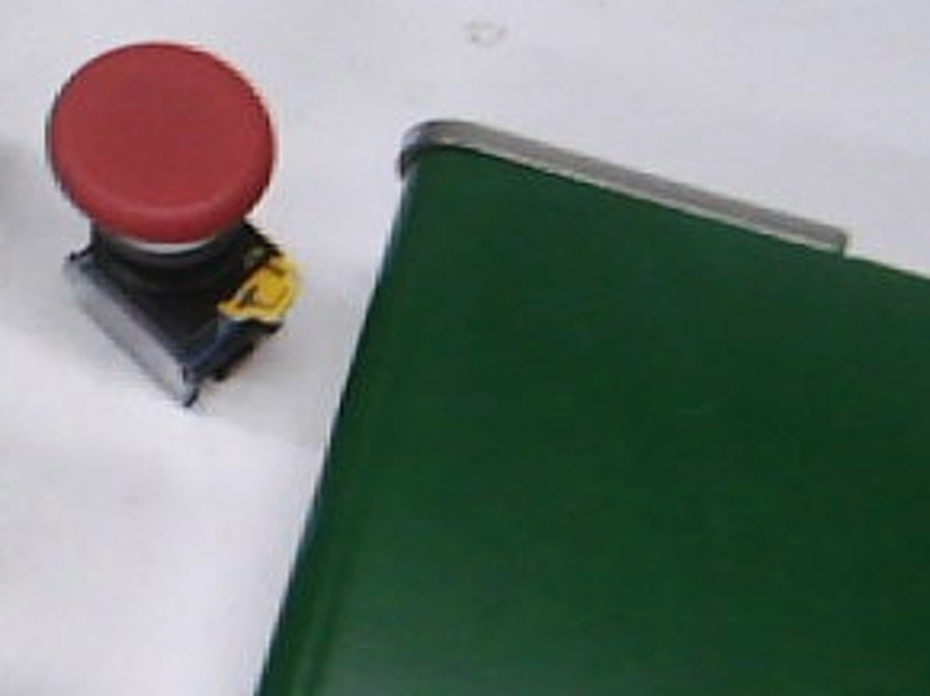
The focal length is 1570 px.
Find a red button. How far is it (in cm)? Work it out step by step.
Position in the image: (161, 133)
Edge pixels: (49, 142), (274, 142)
Apparent size = 274 - 49 = 225 px
True size ≈ 3.7 cm
Depth = focal length × true size / apparent size = 1570 × 3.7 / 225 = 25.8 cm
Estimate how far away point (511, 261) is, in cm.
27.3
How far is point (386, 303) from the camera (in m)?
0.27
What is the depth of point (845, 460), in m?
0.27
